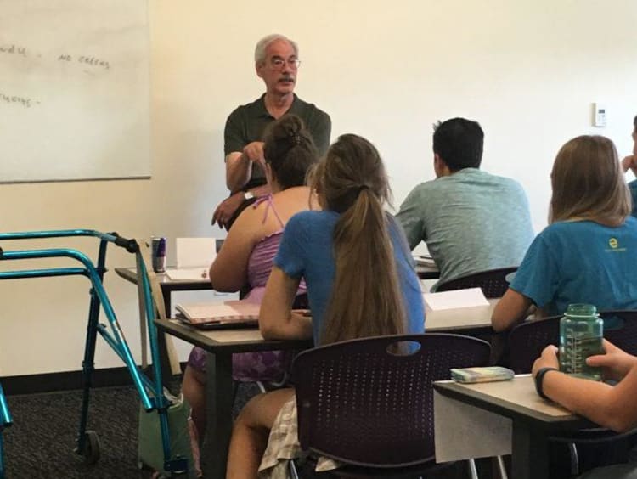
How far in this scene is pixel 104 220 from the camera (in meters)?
4.61

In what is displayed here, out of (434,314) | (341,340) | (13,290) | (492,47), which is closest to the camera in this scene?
(341,340)

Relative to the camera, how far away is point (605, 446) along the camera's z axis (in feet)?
8.61

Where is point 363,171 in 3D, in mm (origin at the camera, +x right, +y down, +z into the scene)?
(112, -171, 2385)

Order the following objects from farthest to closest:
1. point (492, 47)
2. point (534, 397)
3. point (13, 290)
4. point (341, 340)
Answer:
1. point (492, 47)
2. point (13, 290)
3. point (341, 340)
4. point (534, 397)

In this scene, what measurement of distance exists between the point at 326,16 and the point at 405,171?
93cm

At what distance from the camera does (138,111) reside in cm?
459

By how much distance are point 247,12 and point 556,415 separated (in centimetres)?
361

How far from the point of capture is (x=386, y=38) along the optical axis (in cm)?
508

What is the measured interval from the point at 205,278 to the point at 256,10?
190 centimetres

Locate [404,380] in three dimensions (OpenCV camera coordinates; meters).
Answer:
(0.20, 0.33, 2.20)

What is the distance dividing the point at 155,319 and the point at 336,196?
0.77 metres

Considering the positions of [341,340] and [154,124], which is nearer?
[341,340]

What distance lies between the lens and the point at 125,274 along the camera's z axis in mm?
3404

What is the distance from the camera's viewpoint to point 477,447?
1760 millimetres

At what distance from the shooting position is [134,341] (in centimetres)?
479

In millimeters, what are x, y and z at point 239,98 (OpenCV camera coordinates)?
(-397, -714, 4805)

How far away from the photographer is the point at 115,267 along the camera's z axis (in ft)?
15.2

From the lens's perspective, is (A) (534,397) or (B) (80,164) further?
(B) (80,164)

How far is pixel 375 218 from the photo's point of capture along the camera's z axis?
2.31 meters

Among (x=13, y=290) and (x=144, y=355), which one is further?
(x=13, y=290)

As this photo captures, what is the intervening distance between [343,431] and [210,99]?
2.87 meters

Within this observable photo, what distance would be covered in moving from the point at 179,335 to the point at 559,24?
148 inches
